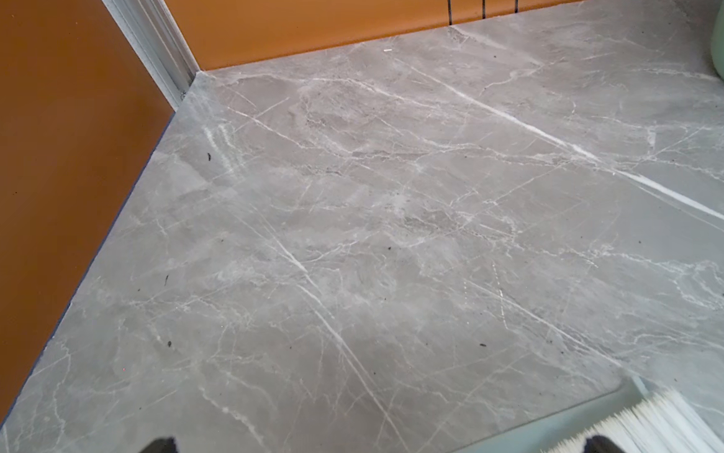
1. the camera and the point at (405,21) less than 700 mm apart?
yes
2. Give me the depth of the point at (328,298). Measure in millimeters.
It's roughly 272 mm from the lens.
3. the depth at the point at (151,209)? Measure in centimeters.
Around 37.5 cm.
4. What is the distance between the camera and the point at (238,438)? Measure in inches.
The point at (238,438) sits about 9.1 in away.
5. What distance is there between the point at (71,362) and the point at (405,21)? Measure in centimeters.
It comes to 43.8 cm.
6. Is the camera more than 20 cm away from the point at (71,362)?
yes
